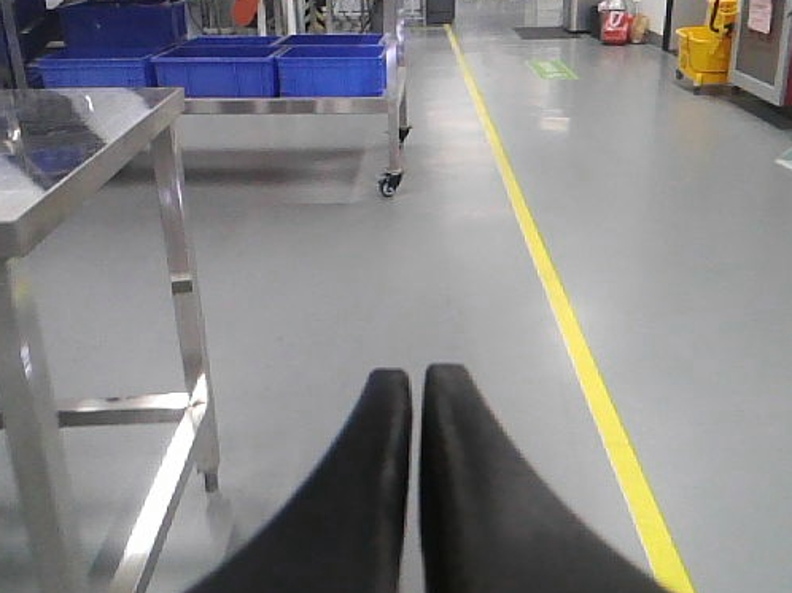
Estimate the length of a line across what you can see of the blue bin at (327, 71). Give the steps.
True span: about 40.6 cm
Edges: (279, 71), (385, 71)
Span in the image = 385 - 279 = 106 px
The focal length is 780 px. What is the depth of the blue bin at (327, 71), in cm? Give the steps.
Depth = focal length * true span / span in the image = 780 * 40.6 / 106 = 298.8 cm
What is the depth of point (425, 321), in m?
2.122
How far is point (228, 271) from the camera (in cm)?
243.6
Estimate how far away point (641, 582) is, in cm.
6.7
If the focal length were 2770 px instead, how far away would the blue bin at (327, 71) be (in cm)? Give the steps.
Depth = focal length * true span / span in the image = 2770 * 40.6 / 106 = 1061.0 cm
